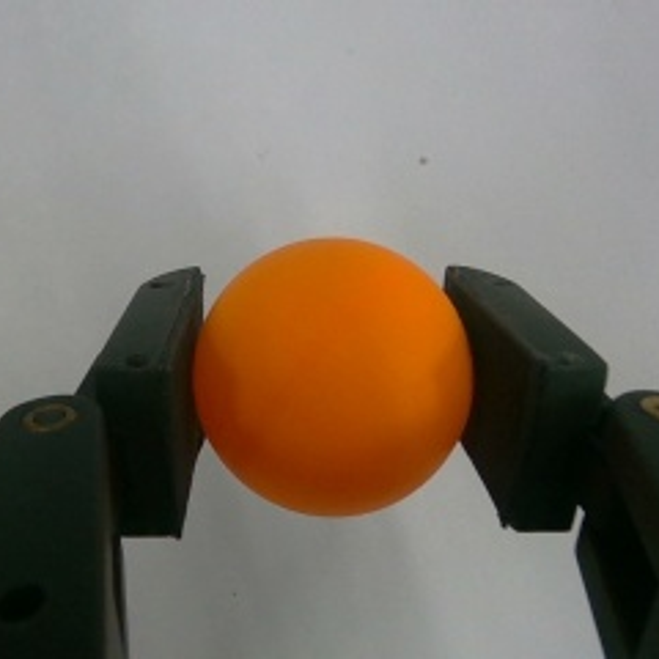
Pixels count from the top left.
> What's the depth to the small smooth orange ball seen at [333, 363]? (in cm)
Roughly 8.4 cm.
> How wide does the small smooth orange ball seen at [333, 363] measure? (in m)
Roughly 0.042 m.
